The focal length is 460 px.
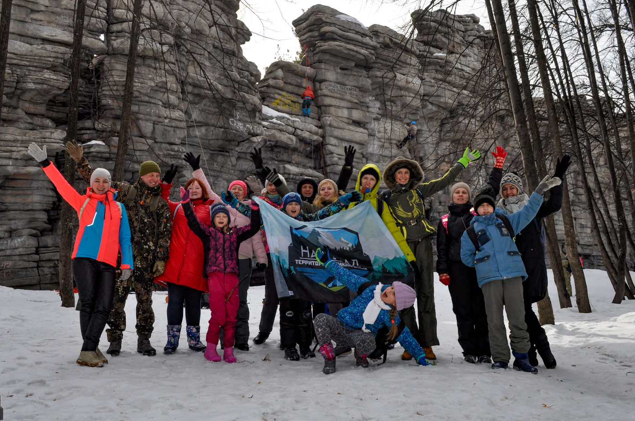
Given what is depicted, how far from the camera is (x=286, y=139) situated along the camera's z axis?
19573 mm

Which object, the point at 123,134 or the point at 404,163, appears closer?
the point at 404,163

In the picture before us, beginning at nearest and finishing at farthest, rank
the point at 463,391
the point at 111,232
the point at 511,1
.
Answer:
the point at 463,391 < the point at 111,232 < the point at 511,1

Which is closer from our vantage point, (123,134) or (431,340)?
(431,340)

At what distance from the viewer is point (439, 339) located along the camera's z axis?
22.7ft

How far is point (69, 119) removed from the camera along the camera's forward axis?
872 cm

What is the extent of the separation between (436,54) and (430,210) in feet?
69.2

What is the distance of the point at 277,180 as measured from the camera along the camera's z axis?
240 inches

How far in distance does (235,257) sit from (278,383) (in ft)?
4.92

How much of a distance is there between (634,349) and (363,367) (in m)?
3.46

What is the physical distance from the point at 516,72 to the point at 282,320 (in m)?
5.59

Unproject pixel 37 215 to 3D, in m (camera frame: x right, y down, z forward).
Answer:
(-8.81, 0.16, 14.36)

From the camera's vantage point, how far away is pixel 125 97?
8725 millimetres

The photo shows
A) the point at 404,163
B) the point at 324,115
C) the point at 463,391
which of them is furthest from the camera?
the point at 324,115

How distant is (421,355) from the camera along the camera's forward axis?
15.2ft

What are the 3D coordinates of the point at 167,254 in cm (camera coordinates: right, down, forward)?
(-168, 50, 517)

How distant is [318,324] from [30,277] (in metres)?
12.8

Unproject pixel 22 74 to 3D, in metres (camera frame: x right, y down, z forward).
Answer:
(-9.04, -4.18, 13.91)

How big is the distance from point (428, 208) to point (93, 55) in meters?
14.0

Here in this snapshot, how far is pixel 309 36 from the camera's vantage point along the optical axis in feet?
73.9

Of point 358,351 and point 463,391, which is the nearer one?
point 463,391

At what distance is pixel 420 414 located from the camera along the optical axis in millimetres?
3436

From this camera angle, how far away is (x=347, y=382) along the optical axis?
4.09m
